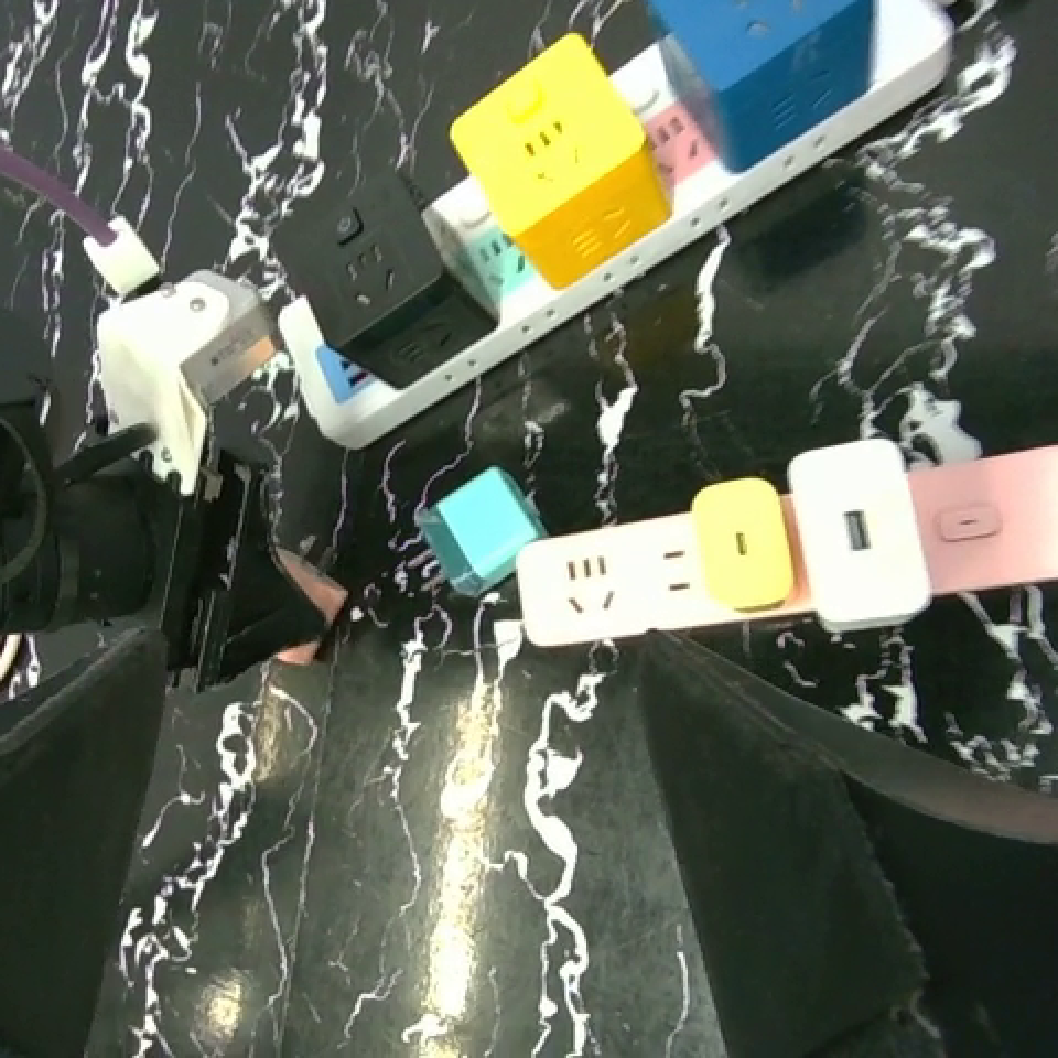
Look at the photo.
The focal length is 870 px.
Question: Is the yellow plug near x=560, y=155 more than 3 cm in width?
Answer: Yes.

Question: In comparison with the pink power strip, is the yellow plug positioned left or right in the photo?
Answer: left

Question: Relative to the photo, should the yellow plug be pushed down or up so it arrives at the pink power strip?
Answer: down

